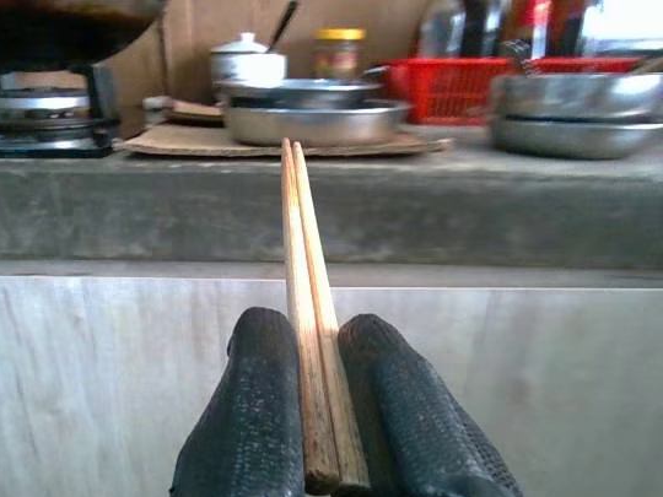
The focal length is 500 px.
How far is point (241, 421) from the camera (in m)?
0.064
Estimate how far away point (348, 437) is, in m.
0.077
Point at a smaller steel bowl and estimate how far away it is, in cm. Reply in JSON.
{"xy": [290, 92], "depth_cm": 41.6}
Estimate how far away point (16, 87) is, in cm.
60.8
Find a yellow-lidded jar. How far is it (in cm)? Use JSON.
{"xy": [337, 52], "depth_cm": 76.3}
